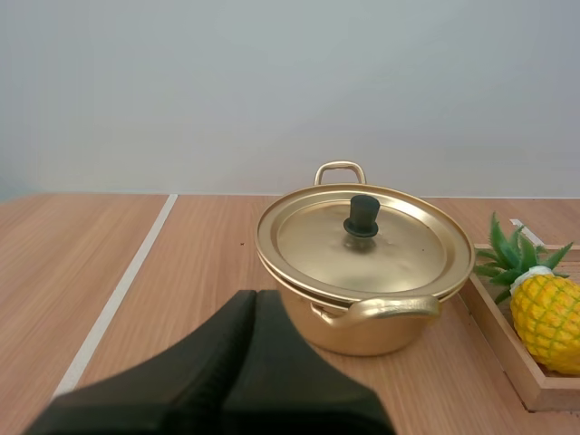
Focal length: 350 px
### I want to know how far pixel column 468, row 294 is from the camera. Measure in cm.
31.2

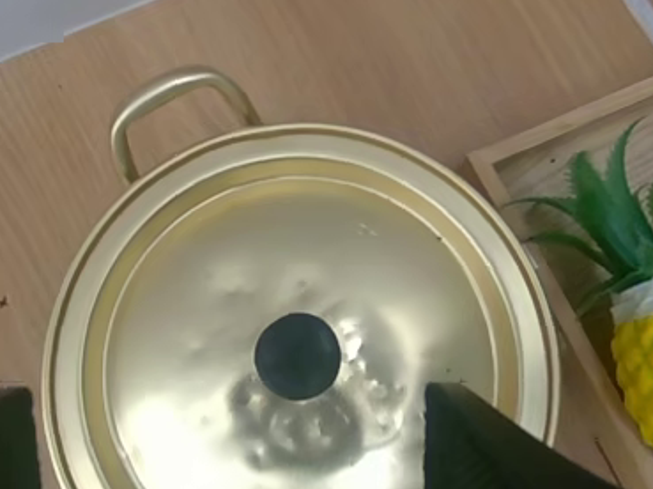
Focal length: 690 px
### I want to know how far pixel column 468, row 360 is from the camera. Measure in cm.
23.3

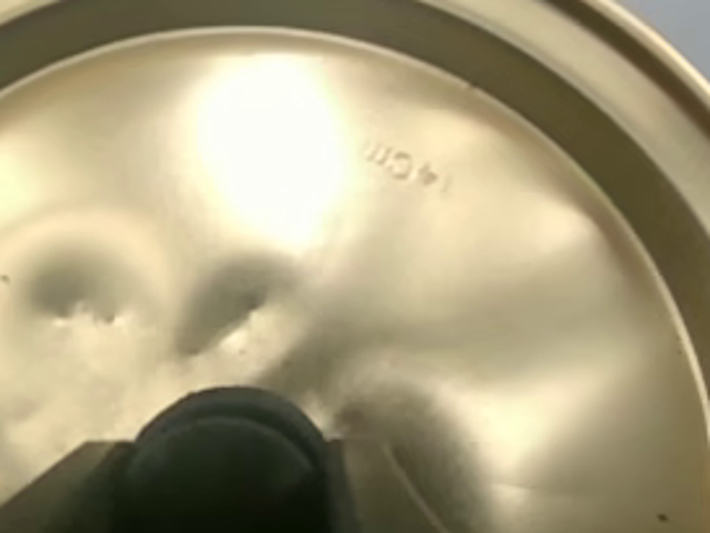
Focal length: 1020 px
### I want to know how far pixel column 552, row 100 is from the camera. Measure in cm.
14.4

